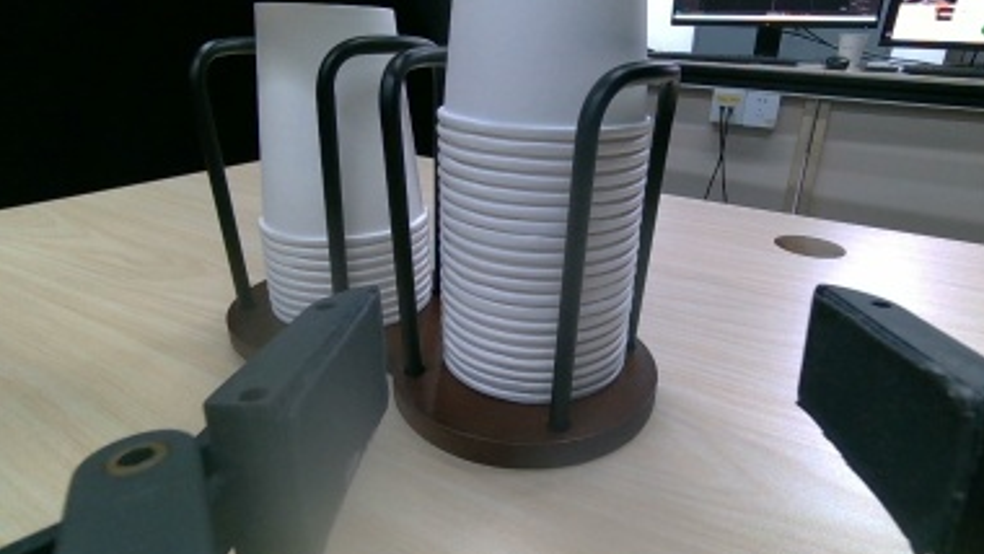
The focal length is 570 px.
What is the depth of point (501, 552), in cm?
16.0
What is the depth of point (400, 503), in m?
0.175
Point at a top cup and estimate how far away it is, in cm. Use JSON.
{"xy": [547, 27], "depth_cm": 15.9}
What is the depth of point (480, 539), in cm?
16.4
